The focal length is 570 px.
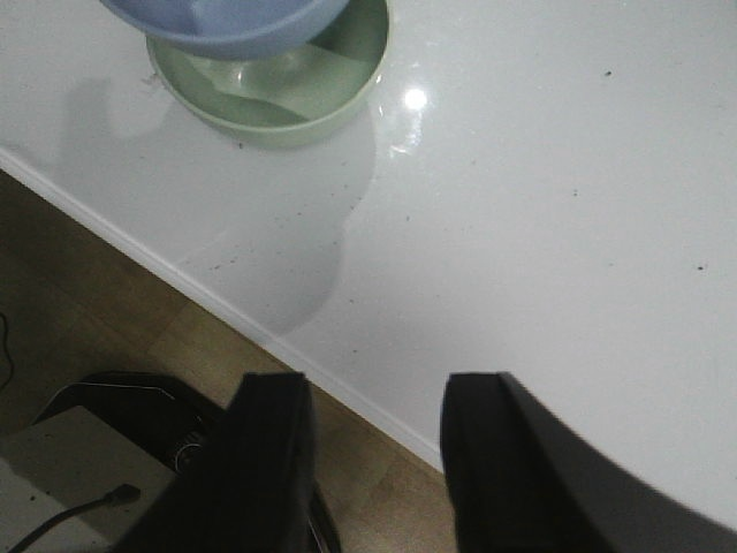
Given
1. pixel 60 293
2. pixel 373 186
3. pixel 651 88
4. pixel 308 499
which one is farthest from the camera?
pixel 60 293

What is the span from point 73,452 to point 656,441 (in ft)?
2.320

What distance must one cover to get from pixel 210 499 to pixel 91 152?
0.330m

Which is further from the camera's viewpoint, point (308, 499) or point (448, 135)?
point (448, 135)

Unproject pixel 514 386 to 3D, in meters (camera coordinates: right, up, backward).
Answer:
(0.026, -0.022, -0.100)

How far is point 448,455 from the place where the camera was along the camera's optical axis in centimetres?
10.2

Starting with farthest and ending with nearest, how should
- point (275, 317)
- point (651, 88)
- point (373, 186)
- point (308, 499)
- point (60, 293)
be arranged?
point (60, 293)
point (651, 88)
point (373, 186)
point (275, 317)
point (308, 499)

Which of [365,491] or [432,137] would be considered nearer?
[432,137]

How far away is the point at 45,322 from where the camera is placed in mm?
1112

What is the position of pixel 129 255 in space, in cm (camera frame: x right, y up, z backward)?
(-13.9, 0.5, -33.7)

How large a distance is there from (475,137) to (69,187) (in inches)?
9.89

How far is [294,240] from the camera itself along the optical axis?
33.9 centimetres

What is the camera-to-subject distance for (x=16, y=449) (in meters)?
0.684

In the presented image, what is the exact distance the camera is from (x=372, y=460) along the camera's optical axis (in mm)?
1040

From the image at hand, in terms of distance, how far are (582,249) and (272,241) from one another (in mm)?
186

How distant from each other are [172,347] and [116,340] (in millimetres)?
108

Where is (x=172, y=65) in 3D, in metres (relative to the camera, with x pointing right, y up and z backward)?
(-0.107, 0.110, -0.316)

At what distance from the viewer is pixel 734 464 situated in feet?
1.012

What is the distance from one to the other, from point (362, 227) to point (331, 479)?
2.639ft

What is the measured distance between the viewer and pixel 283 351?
1.054 ft

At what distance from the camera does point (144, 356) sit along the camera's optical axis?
109.6 cm

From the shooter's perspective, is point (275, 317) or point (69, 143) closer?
point (275, 317)

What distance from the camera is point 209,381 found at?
1.084 m
